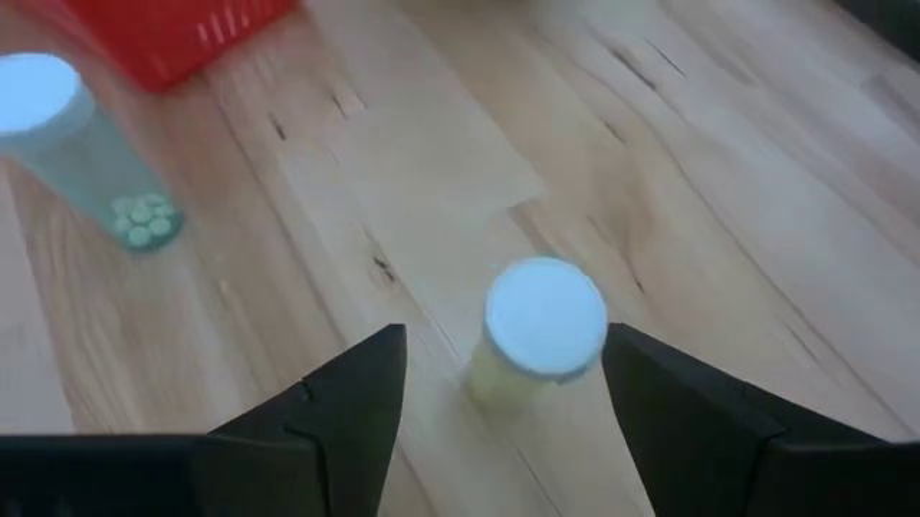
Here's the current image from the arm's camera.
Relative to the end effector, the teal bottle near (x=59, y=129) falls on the left.
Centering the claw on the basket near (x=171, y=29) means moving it 120 mm left and 76 mm up.
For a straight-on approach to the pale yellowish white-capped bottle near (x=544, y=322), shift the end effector 6 mm right and 11 mm up.
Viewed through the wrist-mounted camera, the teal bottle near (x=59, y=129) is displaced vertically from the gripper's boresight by 46 mm up.
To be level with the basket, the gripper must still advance 97 mm.
